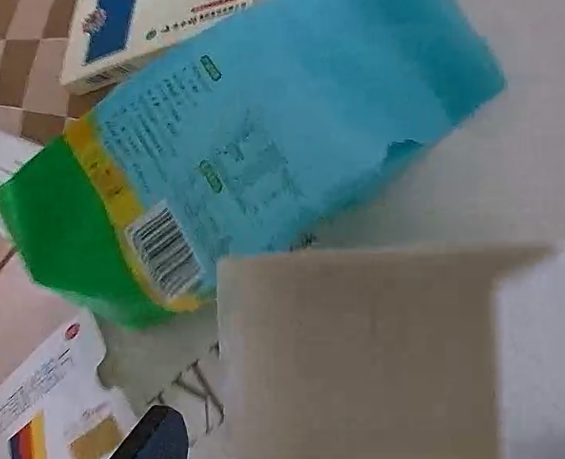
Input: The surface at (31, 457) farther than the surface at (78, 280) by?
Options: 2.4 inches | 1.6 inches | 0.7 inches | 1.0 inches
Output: 2.4 inches
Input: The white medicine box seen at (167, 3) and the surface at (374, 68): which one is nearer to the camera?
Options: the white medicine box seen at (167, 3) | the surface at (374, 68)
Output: the surface at (374, 68)
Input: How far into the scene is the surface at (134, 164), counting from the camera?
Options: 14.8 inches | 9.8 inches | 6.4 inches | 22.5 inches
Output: 6.4 inches
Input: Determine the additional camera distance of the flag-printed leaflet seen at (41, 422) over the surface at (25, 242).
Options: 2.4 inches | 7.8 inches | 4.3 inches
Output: 2.4 inches
